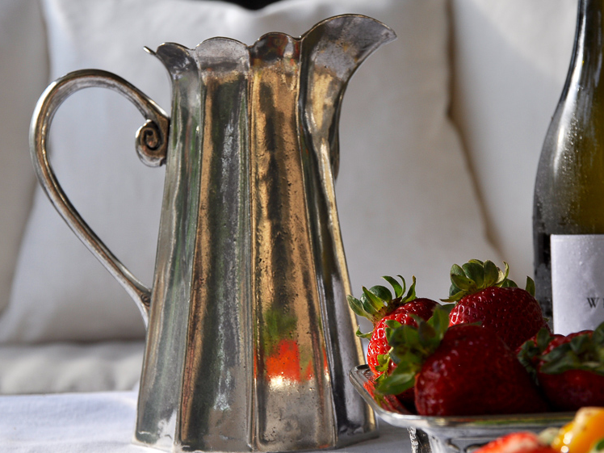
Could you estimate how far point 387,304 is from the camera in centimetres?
36

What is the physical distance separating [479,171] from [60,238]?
0.58 metres

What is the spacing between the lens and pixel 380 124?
88 cm

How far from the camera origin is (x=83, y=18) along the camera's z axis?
0.92 meters

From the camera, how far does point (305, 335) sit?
0.39 metres

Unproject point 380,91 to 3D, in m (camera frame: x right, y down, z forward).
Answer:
(0.11, -0.18, 0.89)

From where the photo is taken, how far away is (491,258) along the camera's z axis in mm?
843

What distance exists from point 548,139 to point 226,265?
1.32 ft

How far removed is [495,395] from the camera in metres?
0.24

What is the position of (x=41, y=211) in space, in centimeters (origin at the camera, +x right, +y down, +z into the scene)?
(-34, -2, 88)

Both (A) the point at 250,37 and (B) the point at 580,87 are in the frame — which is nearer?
(B) the point at 580,87

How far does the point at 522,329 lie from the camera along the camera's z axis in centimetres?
32

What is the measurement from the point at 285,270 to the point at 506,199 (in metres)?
0.59

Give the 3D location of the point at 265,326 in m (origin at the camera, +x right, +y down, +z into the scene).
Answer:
(-0.02, 0.06, 0.38)

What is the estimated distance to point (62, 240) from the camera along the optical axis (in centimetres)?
85

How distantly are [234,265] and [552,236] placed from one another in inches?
8.9

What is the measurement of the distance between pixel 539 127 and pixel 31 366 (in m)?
0.69

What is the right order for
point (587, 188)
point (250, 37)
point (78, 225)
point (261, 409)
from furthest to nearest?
point (250, 37) > point (587, 188) > point (78, 225) > point (261, 409)

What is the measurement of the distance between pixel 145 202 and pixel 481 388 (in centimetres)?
68

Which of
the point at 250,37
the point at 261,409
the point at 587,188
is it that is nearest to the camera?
the point at 261,409

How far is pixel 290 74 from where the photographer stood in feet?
1.32

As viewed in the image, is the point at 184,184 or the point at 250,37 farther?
the point at 250,37
